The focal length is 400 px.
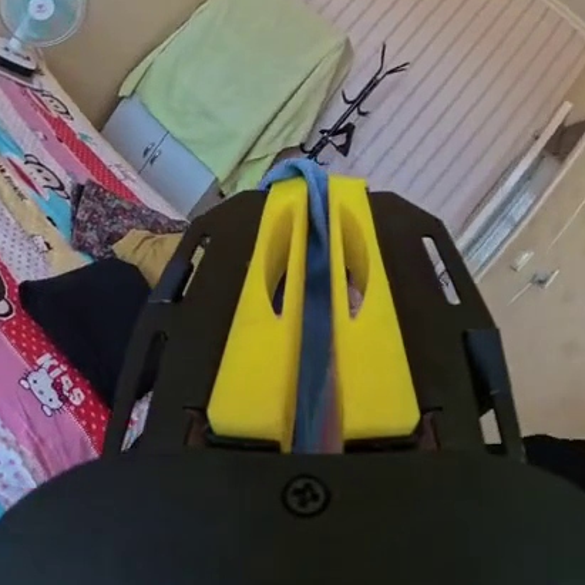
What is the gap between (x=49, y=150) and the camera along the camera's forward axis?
3.854ft

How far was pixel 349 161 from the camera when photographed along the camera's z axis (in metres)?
2.63

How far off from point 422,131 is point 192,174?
158.9cm

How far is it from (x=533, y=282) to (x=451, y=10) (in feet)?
7.43

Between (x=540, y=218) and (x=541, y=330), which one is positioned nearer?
(x=541, y=330)

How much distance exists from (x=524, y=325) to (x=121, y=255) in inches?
48.97

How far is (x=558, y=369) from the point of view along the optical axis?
3.034 feet

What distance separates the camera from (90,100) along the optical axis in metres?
2.23

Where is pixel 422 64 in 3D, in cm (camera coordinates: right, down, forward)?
(92.1, -157.6, 240.9)

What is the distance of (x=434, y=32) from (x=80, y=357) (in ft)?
9.62

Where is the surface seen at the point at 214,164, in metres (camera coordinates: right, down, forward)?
(-0.501, -0.781, 2.396)

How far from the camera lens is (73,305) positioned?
0.77 m

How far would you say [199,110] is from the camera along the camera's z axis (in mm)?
2325

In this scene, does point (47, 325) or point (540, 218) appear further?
point (540, 218)

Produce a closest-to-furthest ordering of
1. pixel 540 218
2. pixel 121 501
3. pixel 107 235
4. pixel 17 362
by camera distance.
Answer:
pixel 121 501, pixel 17 362, pixel 107 235, pixel 540 218

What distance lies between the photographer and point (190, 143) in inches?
93.75

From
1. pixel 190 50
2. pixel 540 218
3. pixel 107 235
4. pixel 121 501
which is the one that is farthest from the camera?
pixel 190 50

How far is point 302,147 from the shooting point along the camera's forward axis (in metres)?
2.54

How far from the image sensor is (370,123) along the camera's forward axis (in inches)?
100.38

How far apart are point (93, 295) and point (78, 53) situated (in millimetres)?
1855

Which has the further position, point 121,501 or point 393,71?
point 393,71

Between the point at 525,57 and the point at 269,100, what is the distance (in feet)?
6.44

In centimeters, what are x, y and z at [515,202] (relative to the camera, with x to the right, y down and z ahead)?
(120.2, -43.2, 190.7)
